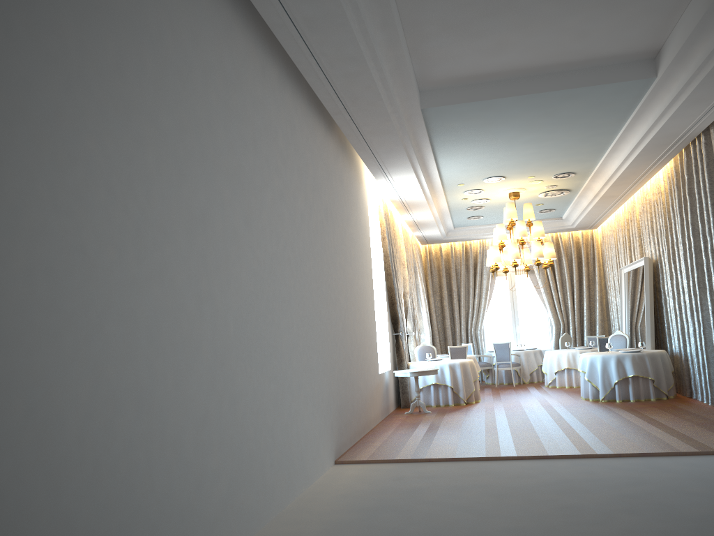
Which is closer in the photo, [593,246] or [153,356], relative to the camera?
[153,356]

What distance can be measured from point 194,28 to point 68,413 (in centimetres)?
282

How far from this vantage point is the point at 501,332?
24369mm

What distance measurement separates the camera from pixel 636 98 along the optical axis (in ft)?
27.0

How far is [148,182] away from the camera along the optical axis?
11.6 feet

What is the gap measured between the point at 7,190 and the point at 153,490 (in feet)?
5.73

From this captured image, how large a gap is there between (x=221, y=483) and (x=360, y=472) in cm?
271

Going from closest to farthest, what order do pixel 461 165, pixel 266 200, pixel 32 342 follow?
1. pixel 32 342
2. pixel 266 200
3. pixel 461 165

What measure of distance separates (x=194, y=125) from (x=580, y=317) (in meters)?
15.4

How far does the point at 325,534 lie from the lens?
4.51 metres

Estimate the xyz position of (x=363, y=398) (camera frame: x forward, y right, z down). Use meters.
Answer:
(9.03, 0.10, 1.91)

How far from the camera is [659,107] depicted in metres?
8.33

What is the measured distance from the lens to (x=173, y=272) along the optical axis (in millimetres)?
3714

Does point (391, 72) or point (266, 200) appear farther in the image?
point (391, 72)

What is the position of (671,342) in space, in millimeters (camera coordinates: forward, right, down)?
(11824, 6020, 1420)

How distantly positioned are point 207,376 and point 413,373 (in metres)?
7.18

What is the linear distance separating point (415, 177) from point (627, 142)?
3446mm

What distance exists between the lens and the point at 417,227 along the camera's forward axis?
15.3 metres

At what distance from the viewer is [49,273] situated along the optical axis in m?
2.64

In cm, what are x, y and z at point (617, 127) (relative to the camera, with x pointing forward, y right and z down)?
(941, 396, -214)

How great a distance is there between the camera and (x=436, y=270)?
1846cm

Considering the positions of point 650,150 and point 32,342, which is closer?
point 32,342

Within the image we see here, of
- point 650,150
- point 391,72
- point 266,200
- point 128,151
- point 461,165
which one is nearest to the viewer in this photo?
point 128,151
